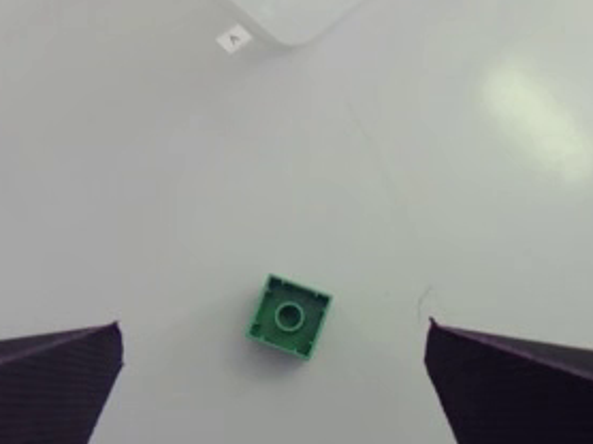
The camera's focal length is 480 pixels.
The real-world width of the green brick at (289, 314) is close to 3cm.
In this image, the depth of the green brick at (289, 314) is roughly 22cm.
